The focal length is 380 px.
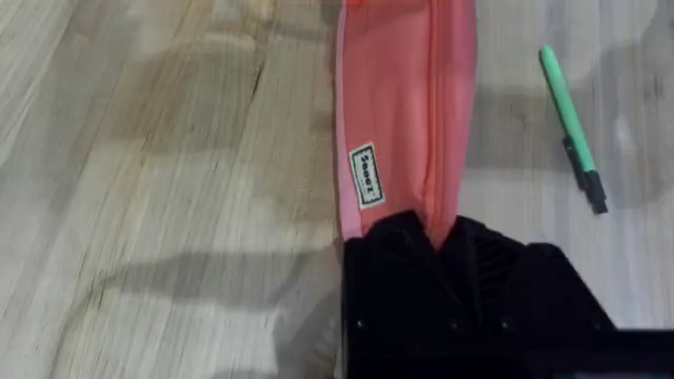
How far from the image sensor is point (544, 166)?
29.9 centimetres

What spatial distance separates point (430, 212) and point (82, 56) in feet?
0.847

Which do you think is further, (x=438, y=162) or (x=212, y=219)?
(x=212, y=219)

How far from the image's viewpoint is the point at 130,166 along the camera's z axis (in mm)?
251

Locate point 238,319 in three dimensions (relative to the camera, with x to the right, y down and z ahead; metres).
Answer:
(-0.059, 0.078, 0.237)

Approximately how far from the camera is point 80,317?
22.4cm

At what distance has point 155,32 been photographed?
0.280 metres

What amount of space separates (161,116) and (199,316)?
0.136 meters

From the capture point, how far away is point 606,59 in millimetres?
337

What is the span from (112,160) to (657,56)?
18.10 inches

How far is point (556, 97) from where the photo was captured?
1.028 ft

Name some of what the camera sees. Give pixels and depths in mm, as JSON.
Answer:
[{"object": "small white label", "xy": [364, 176], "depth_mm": 217}]

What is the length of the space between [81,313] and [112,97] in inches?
5.55

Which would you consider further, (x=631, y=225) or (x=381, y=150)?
(x=631, y=225)

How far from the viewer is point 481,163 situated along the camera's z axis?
0.291m

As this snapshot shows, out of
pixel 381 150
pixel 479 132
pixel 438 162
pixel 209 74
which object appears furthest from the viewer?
pixel 479 132

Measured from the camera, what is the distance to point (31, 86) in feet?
0.839

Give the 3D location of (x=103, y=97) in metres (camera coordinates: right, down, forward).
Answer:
(-0.157, -0.065, 0.261)
